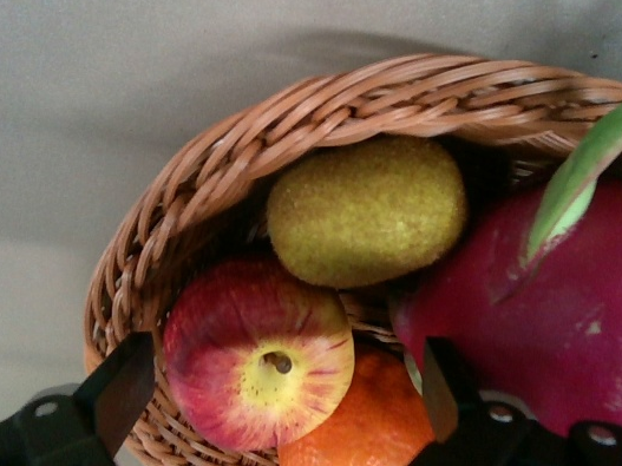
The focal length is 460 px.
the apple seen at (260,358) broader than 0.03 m Yes
